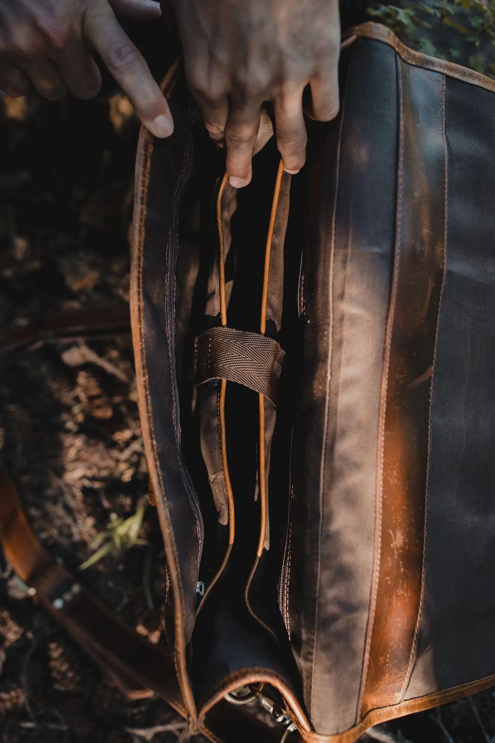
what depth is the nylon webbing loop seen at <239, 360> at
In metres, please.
~0.388m

